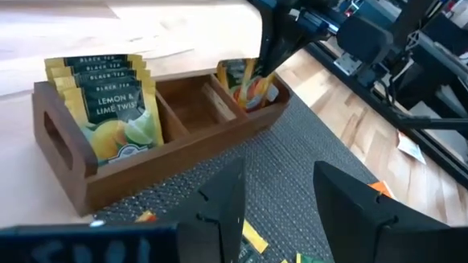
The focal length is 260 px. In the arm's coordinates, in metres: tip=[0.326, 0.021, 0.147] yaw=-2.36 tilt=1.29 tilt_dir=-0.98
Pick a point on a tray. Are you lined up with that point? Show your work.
Tray: at (174, 152)
Going straight down, the gripper lands: below the picture
Offset right in the picture ~ -0.031 m
Offset up in the picture ~ 0.075 m
Picture right, in the arm's axes = (cos(yaw), sin(yaw)) = (cos(-2.36), sin(-2.36)) = (-0.710, -0.704)
Picture up, in the arm's axes = (-sin(yaw), cos(yaw)) = (0.704, -0.710)
Move = offset right * picture right + offset up * picture up = -0.031 * (-0.710, -0.704) + 0.075 * (0.704, -0.710) = (0.075, -0.031) m
New position = tip + move = (0.326, 0.021) + (0.075, -0.031) = (0.401, -0.010) m
Distance to move = sqrt(0.075**2 + (-0.031)**2) = 0.081 m
Lined up (within 0.02 m)? 0.081 >= 0.02, so no
